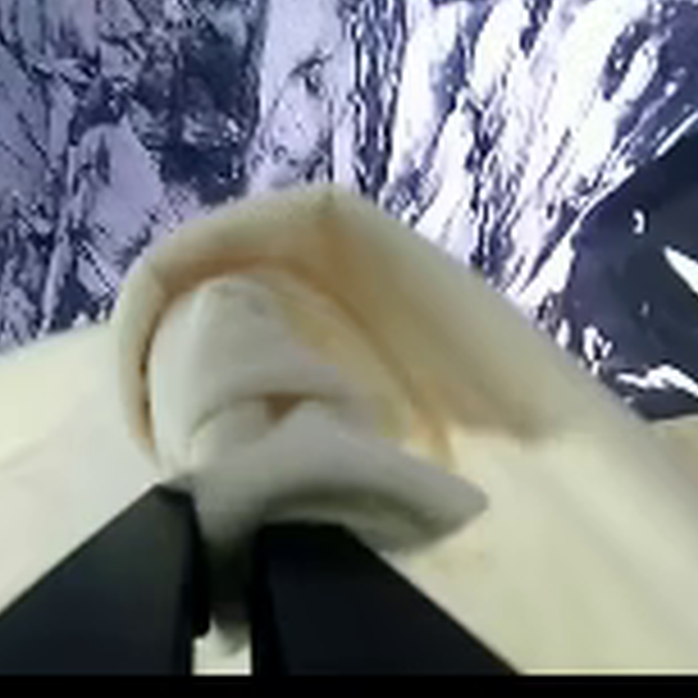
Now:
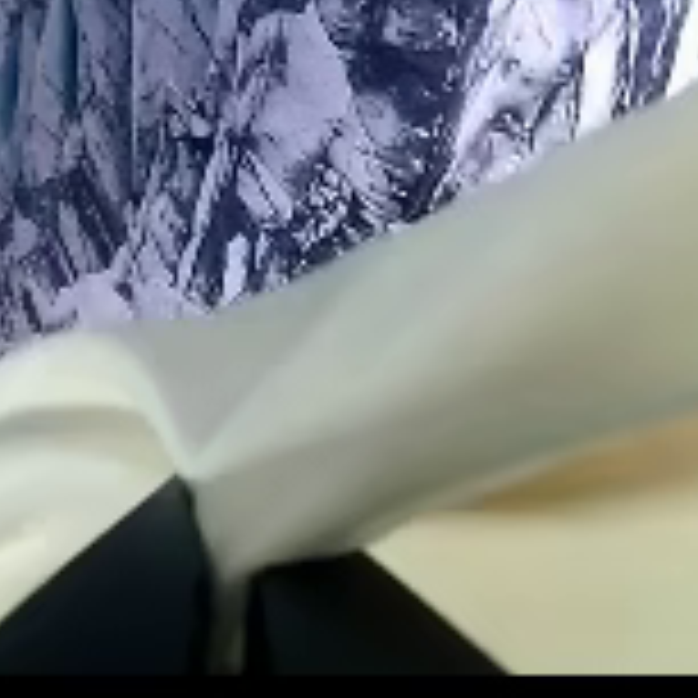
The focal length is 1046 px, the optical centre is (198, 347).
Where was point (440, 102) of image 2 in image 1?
[230, 186]
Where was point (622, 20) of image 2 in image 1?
[354, 111]
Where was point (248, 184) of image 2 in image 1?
[86, 269]
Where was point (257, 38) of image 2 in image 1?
[84, 149]
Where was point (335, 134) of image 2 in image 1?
[153, 220]
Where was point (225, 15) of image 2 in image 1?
[57, 132]
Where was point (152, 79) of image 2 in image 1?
[0, 191]
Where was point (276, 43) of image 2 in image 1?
[100, 151]
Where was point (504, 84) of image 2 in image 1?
[276, 166]
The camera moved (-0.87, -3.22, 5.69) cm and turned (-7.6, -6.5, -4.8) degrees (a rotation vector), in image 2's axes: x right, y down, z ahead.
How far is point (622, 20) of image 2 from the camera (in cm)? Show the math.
Match in image 1: (354, 111)
Lens distortion: small
Without the rotation = (354, 111) rotated by (7.6, 6.5, 4.8) degrees = (514, -28)
Parallax in x = 514 − 622 = -108 px
Pixels from centre = 514 − 198 = 316 px
Depth = (focal length × move right − pixels from centre × move ahead) ÷ parallax = (1046 × (-0.87) − 316 × 5.69) ÷ (-108) = (-910.02 − 1798.04) ÷ (-108) = -2708.06 ÷ (-108) = 25.1 cm
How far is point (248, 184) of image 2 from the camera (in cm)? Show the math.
Match in image 1: (86, 269)
Lens distortion: small
Without the rotation = (86, 269) rotated by (7.6, 6.5, 4.8) degrees = (217, 124)
Parallax in y = 124 − 184 = -60 px
Pixels from centre = 124 − 347 = -223 px
Depth = (focal length × move down − pixels from centre × move ahead) ÷ parallax = (1046 × (-3.22) − (-223) × 5.69) ÷ (-60) = (-3368.12 − (-1268.87)) ÷ (-60) = -2099.25 ÷ (-60) = 35.0 cm
